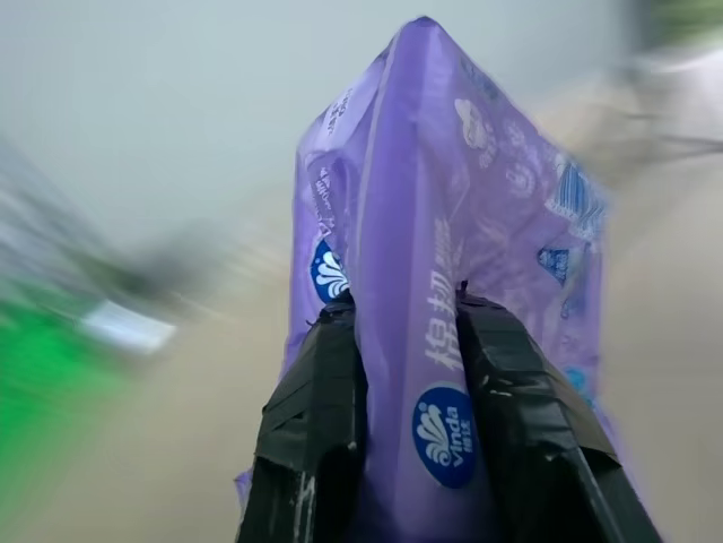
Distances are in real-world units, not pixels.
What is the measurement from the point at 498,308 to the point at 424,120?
36mm

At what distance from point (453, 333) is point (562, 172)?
9.0cm

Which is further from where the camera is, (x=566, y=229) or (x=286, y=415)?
(x=566, y=229)

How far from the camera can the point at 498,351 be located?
6.5cm

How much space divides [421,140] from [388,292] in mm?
29

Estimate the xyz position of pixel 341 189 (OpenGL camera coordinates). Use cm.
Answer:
(-0.3, 1.7, -9.5)

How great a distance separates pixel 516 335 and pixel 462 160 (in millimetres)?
39

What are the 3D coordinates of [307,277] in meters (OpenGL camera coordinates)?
(-0.012, -0.002, -0.113)

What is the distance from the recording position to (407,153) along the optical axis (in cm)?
7.3

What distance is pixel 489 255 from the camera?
0.366 ft

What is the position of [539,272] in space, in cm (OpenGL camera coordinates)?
(5.2, 0.0, -12.5)

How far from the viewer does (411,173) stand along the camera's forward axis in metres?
0.071

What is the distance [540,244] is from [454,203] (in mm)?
51

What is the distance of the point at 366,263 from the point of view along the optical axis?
67mm

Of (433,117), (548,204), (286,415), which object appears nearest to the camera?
(286,415)

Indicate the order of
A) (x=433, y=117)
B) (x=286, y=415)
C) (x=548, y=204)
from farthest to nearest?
(x=548, y=204) → (x=433, y=117) → (x=286, y=415)

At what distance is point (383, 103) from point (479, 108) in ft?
0.098

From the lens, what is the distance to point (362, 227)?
0.071m

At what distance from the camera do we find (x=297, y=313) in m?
0.118

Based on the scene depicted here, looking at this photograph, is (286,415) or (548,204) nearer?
(286,415)

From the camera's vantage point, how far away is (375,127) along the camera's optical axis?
0.262 feet

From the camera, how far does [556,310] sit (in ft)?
0.417

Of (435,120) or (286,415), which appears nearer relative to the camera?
(286,415)
